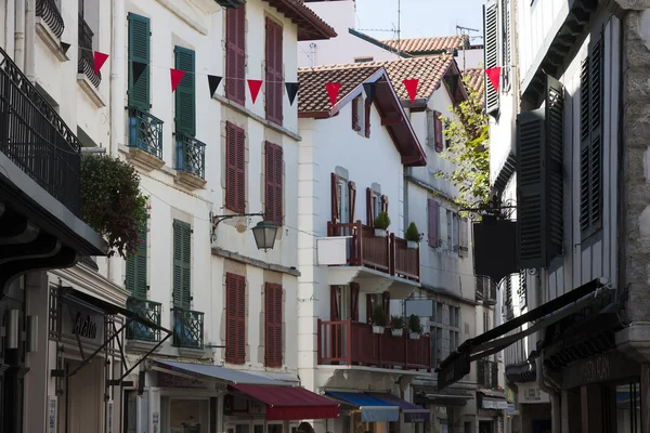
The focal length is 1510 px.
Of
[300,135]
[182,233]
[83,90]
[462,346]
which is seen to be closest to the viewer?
[462,346]

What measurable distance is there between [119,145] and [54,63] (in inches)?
223

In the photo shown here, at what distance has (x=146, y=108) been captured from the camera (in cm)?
2333

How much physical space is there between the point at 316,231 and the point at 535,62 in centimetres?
1693

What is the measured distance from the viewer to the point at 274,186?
30.6 metres

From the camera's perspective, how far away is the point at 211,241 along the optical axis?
26688 mm

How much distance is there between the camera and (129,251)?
53.7 ft

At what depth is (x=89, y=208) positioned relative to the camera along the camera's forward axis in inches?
615

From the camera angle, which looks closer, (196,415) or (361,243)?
(196,415)

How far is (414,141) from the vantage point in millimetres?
40094

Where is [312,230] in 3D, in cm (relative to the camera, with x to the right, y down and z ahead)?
(-27, 30, 3294)

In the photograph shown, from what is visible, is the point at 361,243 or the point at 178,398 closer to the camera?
the point at 178,398

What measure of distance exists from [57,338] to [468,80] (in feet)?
66.2

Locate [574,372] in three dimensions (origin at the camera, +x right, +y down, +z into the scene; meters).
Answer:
(2.51, 1.57, 15.18)

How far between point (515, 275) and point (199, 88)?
6.79 m

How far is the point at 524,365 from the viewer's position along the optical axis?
66.3 ft

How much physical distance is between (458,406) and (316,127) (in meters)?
15.5

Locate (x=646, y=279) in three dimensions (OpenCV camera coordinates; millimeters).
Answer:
(2359, 465, 11102)

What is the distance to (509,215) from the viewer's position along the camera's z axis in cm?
2094

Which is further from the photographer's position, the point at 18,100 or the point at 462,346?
the point at 462,346

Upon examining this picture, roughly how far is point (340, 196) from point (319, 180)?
1.97 metres

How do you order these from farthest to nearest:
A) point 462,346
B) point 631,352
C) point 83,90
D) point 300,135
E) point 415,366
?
point 415,366, point 300,135, point 83,90, point 462,346, point 631,352

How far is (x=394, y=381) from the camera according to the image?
3859 cm
